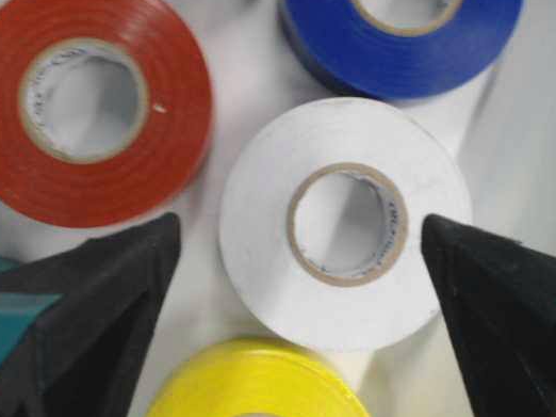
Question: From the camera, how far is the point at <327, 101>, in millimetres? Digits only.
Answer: 192

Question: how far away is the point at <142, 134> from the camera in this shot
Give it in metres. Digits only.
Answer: 0.196

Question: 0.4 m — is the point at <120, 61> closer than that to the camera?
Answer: Yes

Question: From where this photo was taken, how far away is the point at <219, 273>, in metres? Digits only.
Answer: 0.215

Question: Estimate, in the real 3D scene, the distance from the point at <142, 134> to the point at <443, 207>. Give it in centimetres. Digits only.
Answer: 9.0

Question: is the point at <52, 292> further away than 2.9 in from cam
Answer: Yes

